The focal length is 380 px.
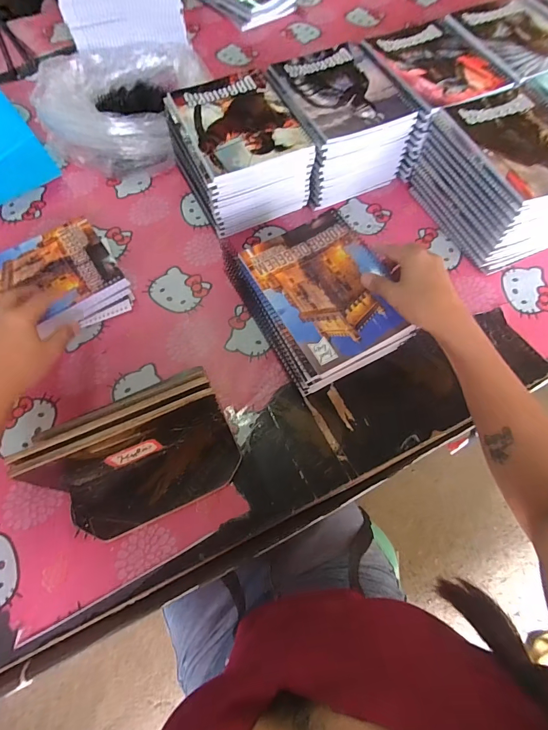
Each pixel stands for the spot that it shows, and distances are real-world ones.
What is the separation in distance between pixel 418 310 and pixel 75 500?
0.441 m

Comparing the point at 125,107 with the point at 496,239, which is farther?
the point at 125,107

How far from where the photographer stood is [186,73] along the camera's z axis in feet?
2.287

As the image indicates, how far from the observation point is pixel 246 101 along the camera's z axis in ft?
1.841

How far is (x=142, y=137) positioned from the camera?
0.625m

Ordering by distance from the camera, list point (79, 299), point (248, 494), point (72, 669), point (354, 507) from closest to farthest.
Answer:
point (248, 494)
point (79, 299)
point (354, 507)
point (72, 669)

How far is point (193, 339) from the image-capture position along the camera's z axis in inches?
20.77

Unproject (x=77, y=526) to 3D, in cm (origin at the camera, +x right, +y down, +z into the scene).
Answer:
(-22.3, 18.4, 42.7)

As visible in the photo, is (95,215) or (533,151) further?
(95,215)

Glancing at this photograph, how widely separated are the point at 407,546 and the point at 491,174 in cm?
116.4

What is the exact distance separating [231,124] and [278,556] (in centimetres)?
63.7

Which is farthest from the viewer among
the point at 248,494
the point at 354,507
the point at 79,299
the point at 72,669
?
the point at 72,669

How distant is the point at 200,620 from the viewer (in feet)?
1.757

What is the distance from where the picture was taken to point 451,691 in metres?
0.203

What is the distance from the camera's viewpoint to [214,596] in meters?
0.542

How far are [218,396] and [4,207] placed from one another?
51.8cm

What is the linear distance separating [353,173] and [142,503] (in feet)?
1.852

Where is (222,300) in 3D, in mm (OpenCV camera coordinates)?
(-76, -95, 554)

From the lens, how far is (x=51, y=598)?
0.403 meters

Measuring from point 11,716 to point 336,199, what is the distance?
1.553m

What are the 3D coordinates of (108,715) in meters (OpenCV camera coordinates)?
(-0.471, 0.996, 1.070)

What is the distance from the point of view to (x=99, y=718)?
1061mm

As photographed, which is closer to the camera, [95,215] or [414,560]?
[95,215]
